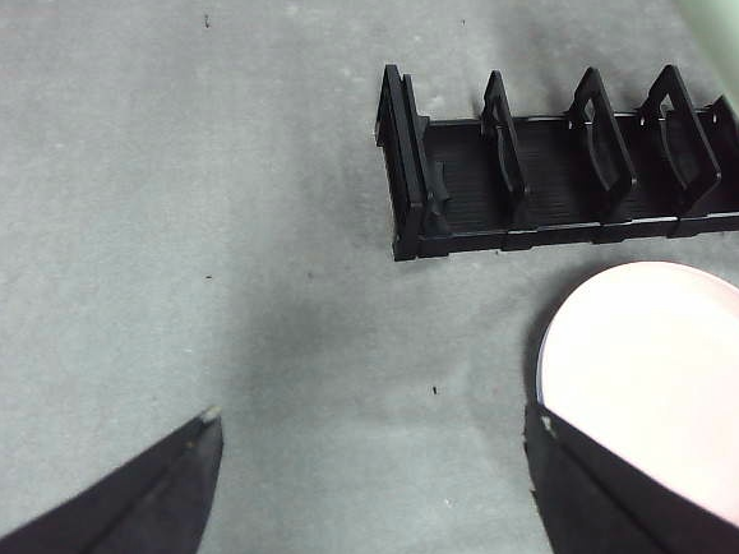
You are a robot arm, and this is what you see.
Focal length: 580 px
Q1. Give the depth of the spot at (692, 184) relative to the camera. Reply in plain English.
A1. From where the picture was taken, the spot at (692, 184) is about 43.0 centimeters away.

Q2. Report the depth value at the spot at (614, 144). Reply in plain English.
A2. The camera is separated from the spot at (614, 144) by 40.4 centimeters.

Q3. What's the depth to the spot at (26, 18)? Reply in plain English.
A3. Looking through the camera, the spot at (26, 18) is about 50.2 centimeters away.

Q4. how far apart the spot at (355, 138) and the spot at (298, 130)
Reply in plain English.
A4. A string stretched from the spot at (355, 138) to the spot at (298, 130) would measure 4.7 centimeters.

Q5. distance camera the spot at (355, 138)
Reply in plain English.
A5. The z-distance from the camera to the spot at (355, 138) is 48.0 centimeters.

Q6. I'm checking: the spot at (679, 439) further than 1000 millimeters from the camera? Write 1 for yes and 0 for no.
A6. 0

